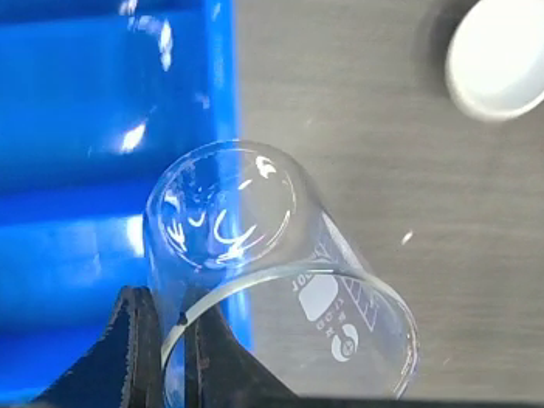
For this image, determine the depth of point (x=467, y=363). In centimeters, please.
Approximately 41.9 cm.
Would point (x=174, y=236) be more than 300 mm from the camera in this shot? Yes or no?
No
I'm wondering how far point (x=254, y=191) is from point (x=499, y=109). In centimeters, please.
Estimated: 20.7 cm.
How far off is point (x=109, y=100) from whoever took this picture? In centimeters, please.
It's roughly 30.2 cm from the lens.
